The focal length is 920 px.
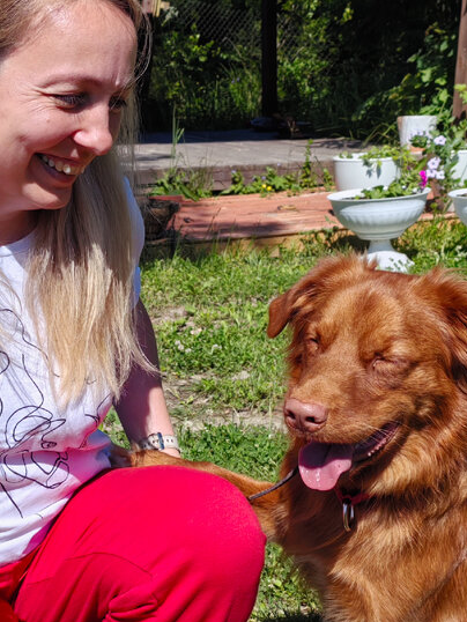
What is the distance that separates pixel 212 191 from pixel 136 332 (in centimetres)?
667

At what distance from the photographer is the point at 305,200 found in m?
8.64

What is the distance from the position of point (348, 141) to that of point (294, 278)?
17.9 ft

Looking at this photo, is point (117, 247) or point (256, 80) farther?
point (256, 80)

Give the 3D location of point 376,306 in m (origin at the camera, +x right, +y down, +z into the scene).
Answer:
(0.34, -0.01, 2.26)

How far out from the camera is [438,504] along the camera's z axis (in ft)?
7.24

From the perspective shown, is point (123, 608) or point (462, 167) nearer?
point (123, 608)

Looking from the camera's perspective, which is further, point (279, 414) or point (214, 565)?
point (279, 414)

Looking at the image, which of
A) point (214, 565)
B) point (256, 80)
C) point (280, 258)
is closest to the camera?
point (214, 565)

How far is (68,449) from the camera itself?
223 cm

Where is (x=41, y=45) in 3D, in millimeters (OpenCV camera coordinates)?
(-397, -543, 1901)

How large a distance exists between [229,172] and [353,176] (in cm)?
175

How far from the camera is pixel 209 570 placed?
201cm

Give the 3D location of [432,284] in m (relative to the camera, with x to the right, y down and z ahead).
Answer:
(0.48, -0.06, 2.33)

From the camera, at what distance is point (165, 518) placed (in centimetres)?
207

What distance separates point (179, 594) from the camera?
1.98m

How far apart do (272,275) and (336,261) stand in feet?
13.4

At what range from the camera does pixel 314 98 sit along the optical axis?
14.0 meters

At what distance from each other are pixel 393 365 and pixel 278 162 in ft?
25.3

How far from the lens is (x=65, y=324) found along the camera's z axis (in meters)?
2.18

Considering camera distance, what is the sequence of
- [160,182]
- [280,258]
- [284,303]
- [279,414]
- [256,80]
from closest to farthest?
[284,303] → [279,414] → [280,258] → [160,182] → [256,80]

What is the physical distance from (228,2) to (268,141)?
6.12 m

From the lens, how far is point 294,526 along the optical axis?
2.35 m
